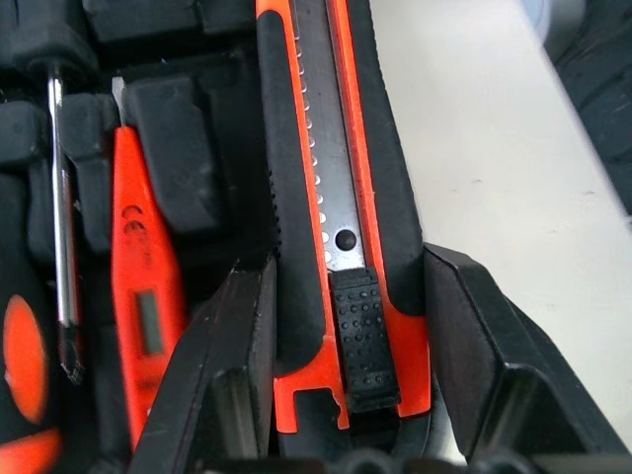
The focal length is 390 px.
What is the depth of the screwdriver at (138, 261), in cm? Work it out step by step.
Real span ≈ 1.5 cm
Edges: (112, 264), (175, 258)
Span in the image = √((175 - 112)² + (264 - 258)²) = 63 px
Distance from the camera = focal length × real span / span in the image = 390 × 1.5 / 63 = 9.3 cm
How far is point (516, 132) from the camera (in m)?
0.143
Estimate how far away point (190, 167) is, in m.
0.106
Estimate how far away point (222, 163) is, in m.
0.116
